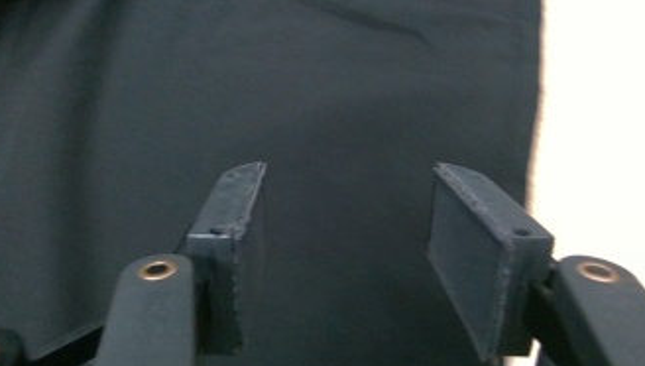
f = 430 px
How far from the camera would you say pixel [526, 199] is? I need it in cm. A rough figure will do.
17

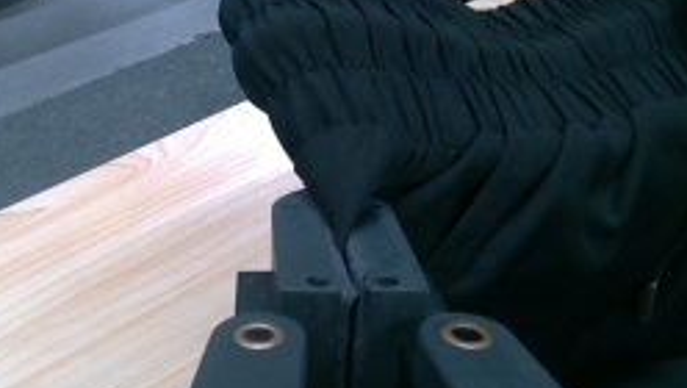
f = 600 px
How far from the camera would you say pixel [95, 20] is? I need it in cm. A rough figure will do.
157

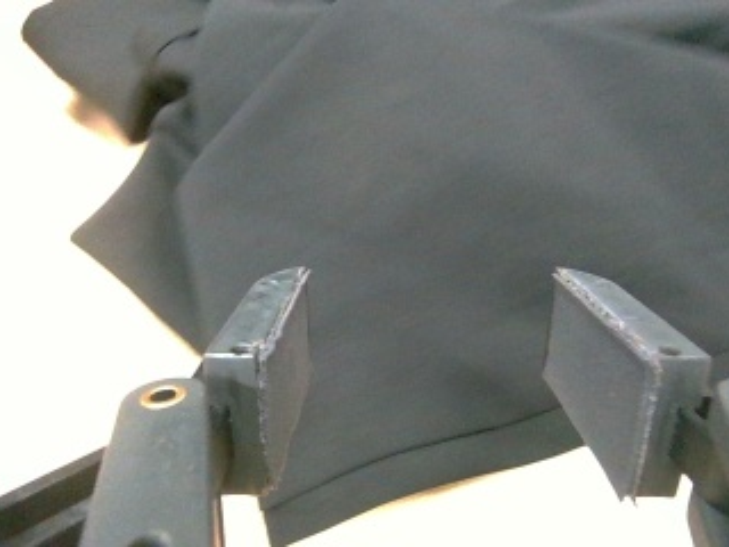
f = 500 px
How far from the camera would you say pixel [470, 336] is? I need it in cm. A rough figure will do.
16

